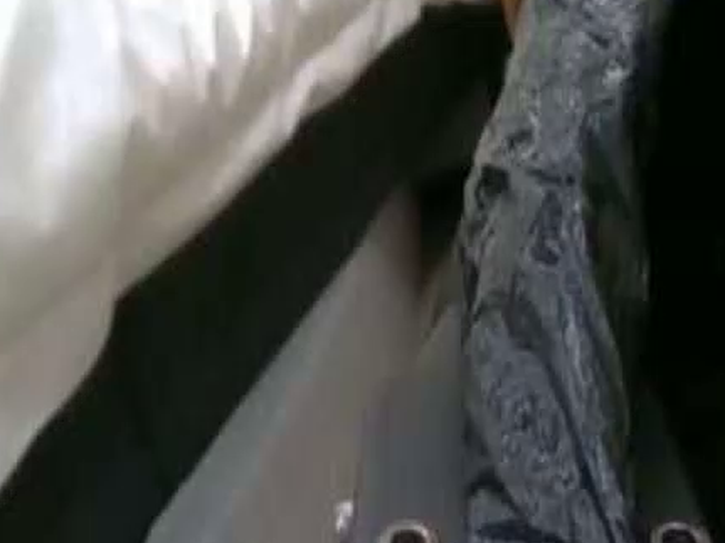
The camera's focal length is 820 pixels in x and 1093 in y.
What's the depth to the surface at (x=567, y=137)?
Estimated at 110 millimetres.
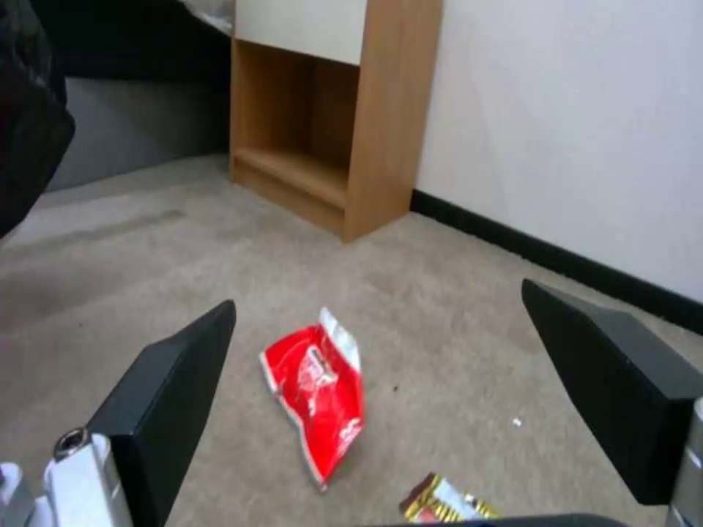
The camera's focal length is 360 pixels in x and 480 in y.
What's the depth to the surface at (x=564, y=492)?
Estimated at 378 millimetres.
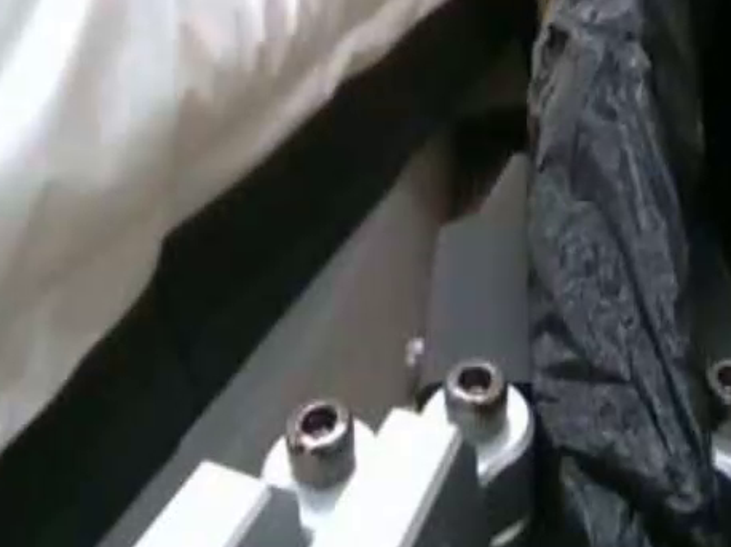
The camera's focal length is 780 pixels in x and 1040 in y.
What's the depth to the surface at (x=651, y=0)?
Estimated at 102 millimetres.
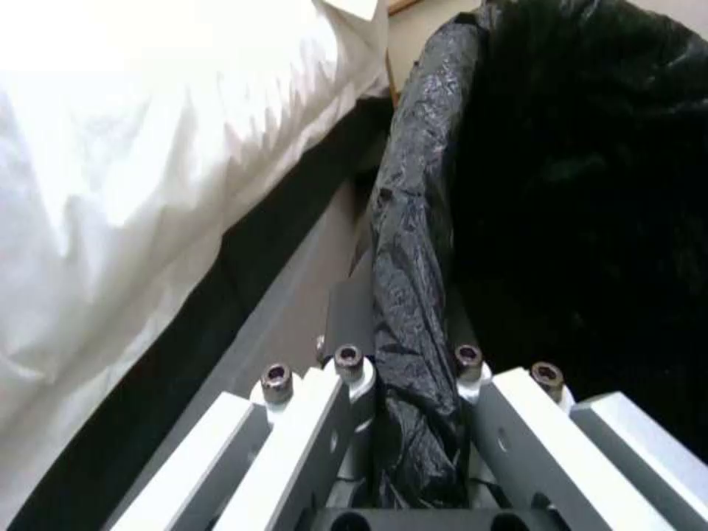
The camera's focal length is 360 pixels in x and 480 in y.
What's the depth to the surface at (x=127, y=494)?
Estimated at 353 millimetres.
